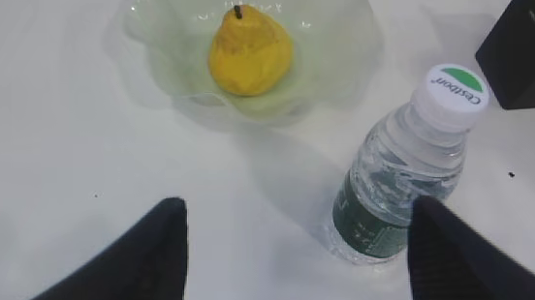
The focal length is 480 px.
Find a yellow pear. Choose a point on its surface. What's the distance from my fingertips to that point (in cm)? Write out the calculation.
Where the fingertips would meet: pixel (300, 245), depth ≈ 12.0 cm
Yellow pear: pixel (252, 52), depth ≈ 37.9 cm
Ahead = object depth − fingertip depth = 37.9 − 12.0 = 25.9 cm
Right of the fingertips ≈ -3.3 cm
Down from the fingertips ≈ -7.7 cm
Straight-line distance = √(ahead² + right² + down²) = √(25.9² + (-3.3)² + (-7.7)²) = 27.2 cm
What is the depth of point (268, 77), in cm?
39.7
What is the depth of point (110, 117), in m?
0.40
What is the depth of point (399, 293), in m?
0.34
